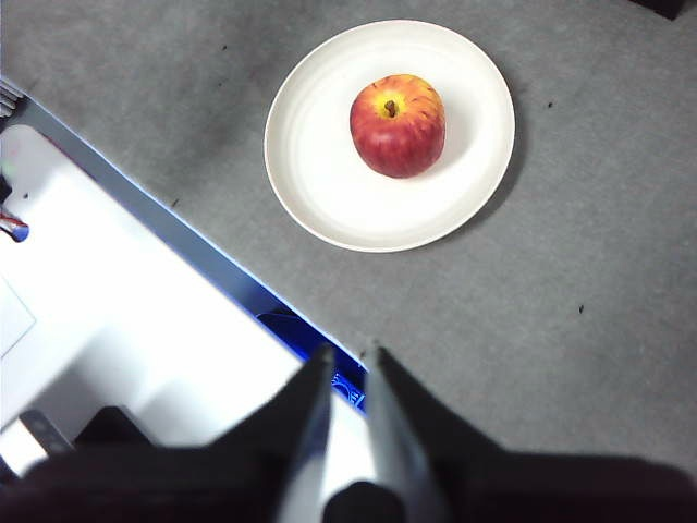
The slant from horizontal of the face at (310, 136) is 11 degrees.
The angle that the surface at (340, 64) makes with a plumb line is 59 degrees.
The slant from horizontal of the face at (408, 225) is 13 degrees.
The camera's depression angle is 73 degrees.
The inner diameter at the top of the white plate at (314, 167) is 7.5 inches.
